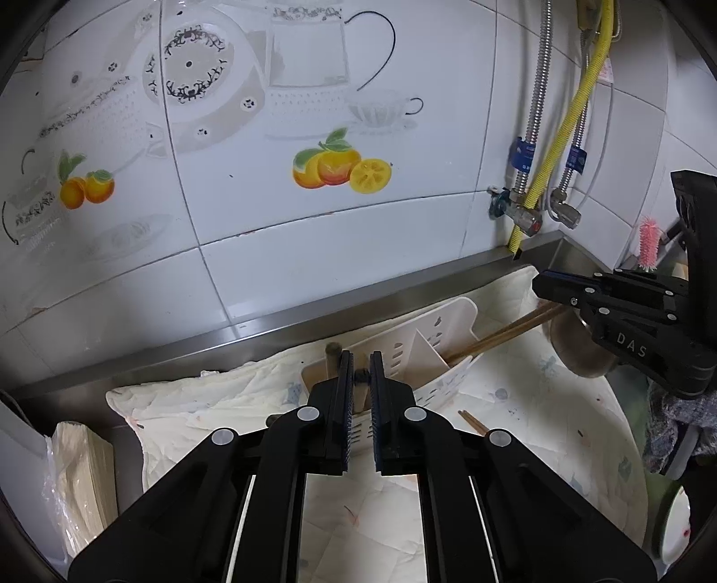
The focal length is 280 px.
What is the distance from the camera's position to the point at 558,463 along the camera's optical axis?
252 mm

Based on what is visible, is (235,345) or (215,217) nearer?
(215,217)

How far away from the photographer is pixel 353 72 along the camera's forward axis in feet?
0.591

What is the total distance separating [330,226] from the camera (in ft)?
0.905

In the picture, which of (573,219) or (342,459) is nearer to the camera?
(342,459)

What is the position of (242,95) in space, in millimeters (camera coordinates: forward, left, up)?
(160, 91, 149)

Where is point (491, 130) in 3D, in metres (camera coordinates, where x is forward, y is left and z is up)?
(0.271, -0.159, 0.195)

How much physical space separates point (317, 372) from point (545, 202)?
1.425 ft

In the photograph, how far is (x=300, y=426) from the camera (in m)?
0.074

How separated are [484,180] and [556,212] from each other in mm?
173

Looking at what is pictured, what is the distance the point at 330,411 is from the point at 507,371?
38.3cm

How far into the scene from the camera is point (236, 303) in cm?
28.4

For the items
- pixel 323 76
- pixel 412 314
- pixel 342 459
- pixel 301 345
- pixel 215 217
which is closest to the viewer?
pixel 342 459

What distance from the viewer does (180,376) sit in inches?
10.50

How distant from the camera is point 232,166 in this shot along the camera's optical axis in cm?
19.5

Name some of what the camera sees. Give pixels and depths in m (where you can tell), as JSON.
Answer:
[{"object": "cloth", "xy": [233, 408], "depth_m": 0.307}, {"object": "pink brush", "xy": [648, 245]}, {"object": "white slotted utensil caddy", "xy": [442, 334], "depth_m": 0.320}]

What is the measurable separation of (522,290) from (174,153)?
558mm

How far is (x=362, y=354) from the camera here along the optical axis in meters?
0.259
